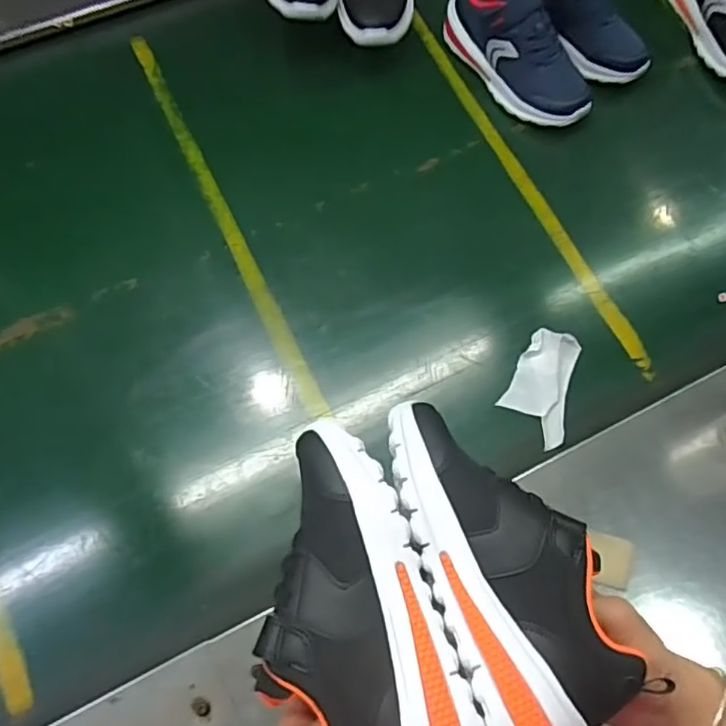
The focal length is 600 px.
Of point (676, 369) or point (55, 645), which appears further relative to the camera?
point (676, 369)

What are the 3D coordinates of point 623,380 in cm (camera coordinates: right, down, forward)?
(29.2, 2.0, 64.7)

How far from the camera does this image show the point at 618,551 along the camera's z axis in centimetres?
54.3

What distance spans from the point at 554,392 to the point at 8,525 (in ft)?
1.912

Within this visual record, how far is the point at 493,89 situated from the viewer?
0.802 meters

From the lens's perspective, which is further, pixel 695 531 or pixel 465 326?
pixel 465 326

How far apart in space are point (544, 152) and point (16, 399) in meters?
0.693

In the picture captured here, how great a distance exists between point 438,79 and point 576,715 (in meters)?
0.774

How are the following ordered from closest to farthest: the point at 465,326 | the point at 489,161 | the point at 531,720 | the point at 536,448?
the point at 531,720
the point at 536,448
the point at 465,326
the point at 489,161

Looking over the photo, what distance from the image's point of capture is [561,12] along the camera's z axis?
75.9cm

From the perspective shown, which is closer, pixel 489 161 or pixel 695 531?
pixel 695 531

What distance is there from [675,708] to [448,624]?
15.4cm

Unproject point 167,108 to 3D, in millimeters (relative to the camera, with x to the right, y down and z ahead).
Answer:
(-246, -323, 820)

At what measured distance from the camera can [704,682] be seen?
33.8 centimetres

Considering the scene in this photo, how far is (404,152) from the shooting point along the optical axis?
0.779 m

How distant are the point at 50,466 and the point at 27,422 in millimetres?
55

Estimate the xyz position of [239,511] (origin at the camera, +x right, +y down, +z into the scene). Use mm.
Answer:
(-128, 159, 642)

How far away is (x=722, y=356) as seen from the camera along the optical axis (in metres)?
0.649

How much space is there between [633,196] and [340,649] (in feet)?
2.348

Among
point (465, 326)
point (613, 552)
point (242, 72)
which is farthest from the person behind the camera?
point (242, 72)

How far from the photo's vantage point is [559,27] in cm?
76.9

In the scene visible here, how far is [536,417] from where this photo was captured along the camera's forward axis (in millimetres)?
633

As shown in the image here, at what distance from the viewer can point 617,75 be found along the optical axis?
78.2 cm
